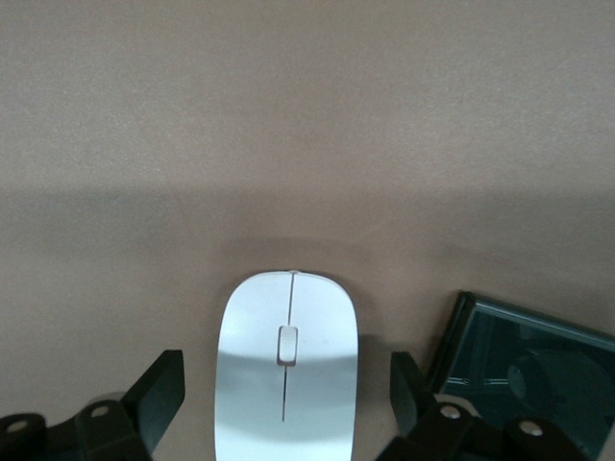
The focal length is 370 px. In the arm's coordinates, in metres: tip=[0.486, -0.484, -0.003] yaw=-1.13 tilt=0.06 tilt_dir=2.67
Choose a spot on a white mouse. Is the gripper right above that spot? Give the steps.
White mouse: at (285, 371)
Spot straight below the gripper: (287, 375)
Error right in the picture ~ 0.002 m
Error up in the picture ~ 0.011 m
Picture right, in the arm's axes = (cos(yaw), sin(yaw)) = (cos(-1.13), sin(-1.13)) = (0.427, -0.904)
Picture up, in the arm's axes = (-sin(yaw), cos(yaw)) = (0.904, 0.427)
Move = error right * picture right + error up * picture up = 0.002 * (0.427, -0.904) + 0.011 * (0.904, 0.427) = (0.011, 0.003) m
New position = tip + move = (0.486, -0.484) + (0.011, 0.003) = (0.497, -0.481) m
Length of the move = sqrt(0.011**2 + 0.003**2) = 0.011 m
Lined up (within 0.02 m)? 0.011 < 0.02, so yes
